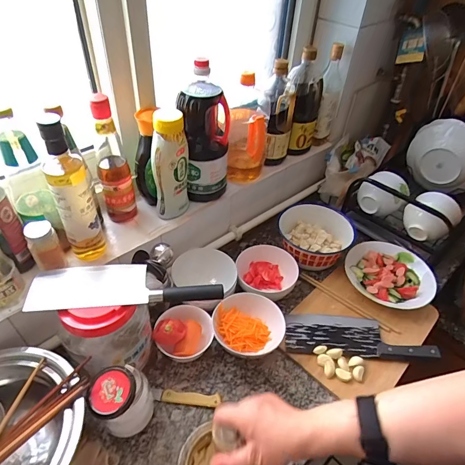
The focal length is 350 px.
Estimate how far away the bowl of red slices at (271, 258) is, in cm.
76.6
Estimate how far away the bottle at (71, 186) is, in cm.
57.0
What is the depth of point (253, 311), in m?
0.64
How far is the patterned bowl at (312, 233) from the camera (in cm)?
84.1
